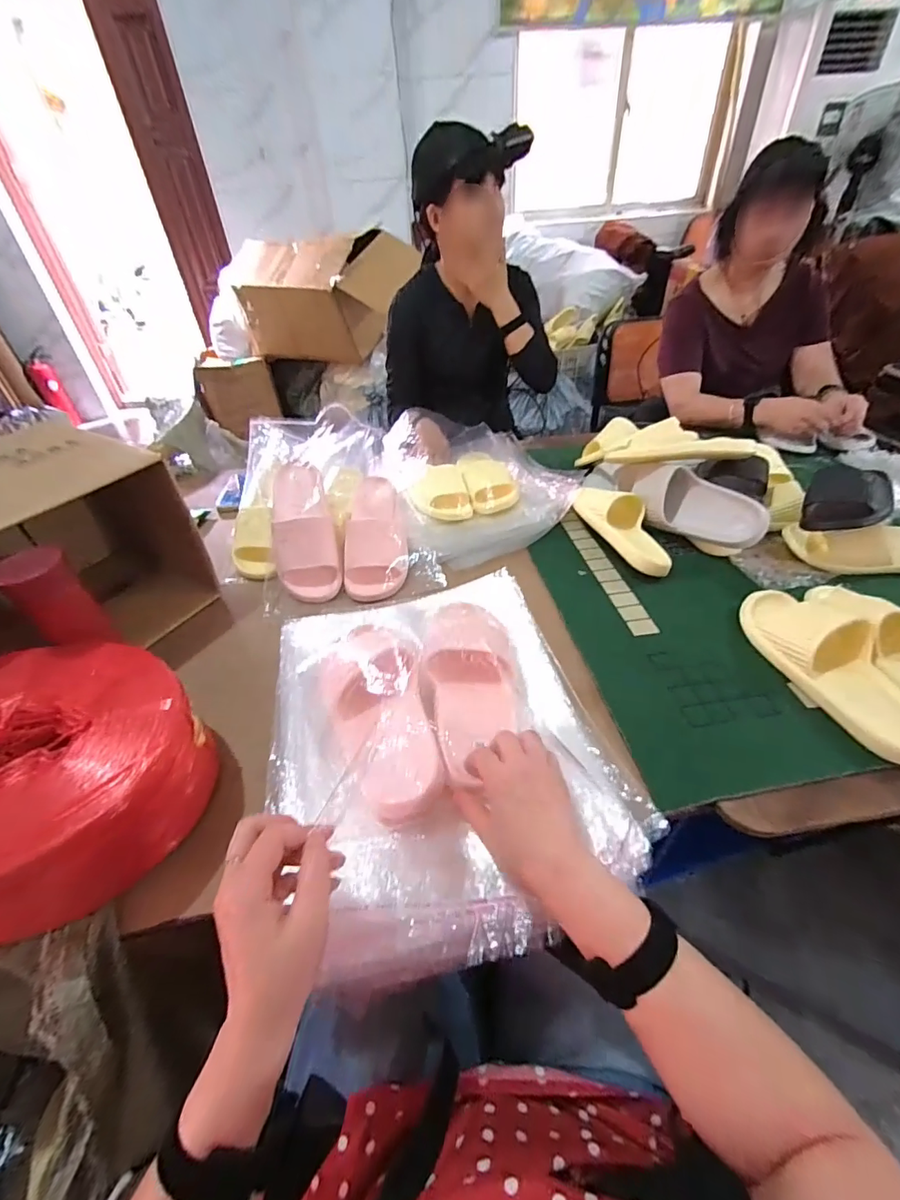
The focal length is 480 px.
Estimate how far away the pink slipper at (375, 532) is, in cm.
81.3
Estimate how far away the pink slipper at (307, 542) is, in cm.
77.6
